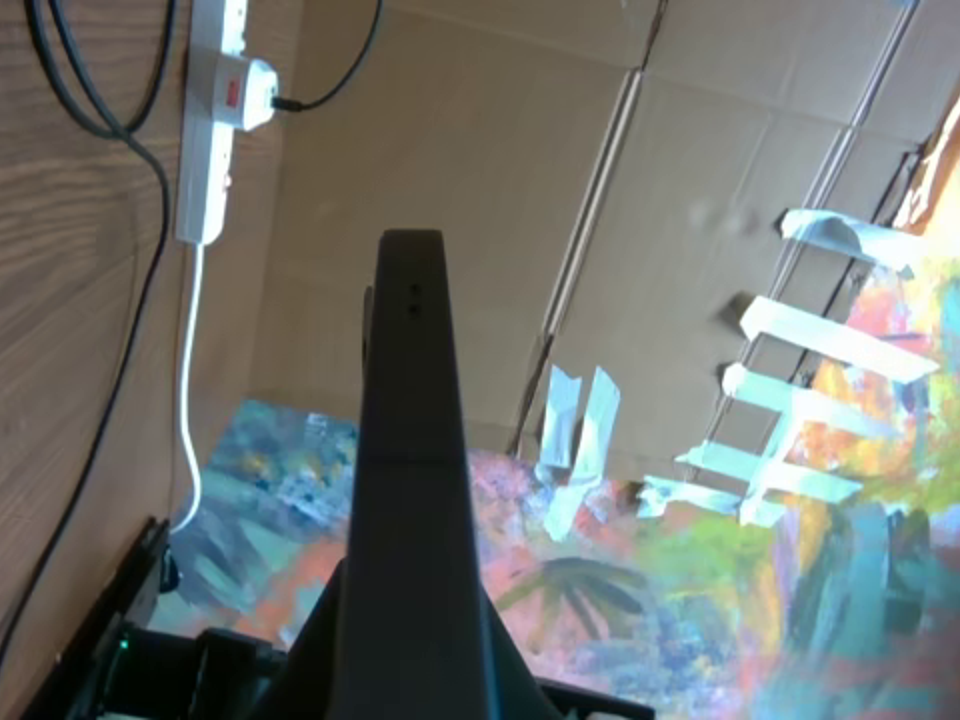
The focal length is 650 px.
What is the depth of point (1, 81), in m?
0.27
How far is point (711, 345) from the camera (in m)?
1.01
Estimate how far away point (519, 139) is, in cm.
89.8
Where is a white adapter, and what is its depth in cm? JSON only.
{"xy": [231, 81], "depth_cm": 46.8}
